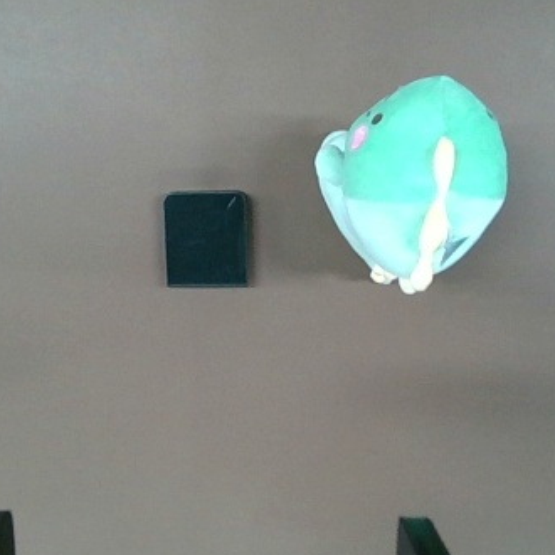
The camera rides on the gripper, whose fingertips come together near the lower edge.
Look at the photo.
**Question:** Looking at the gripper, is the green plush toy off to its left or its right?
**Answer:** I'm going with right.

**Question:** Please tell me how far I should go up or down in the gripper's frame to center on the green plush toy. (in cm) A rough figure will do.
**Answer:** Shift 10 cm up to line up.

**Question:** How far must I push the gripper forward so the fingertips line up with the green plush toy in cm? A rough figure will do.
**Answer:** Roughly 23 cm ahead of the tips.

